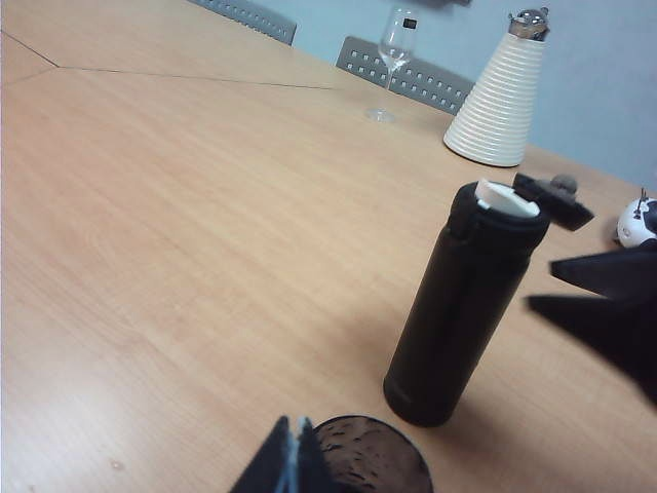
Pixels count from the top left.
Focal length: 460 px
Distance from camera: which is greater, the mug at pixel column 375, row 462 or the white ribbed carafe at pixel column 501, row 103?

The white ribbed carafe, I'd say.

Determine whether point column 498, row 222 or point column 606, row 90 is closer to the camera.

Point column 498, row 222 sits closer.

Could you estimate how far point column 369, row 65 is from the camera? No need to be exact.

128 centimeters.

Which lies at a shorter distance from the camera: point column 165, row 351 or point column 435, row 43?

Point column 165, row 351 is nearer.

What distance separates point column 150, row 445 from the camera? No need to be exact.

I'd estimate 34 centimeters.

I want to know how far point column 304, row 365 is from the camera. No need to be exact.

Around 42 centimeters.

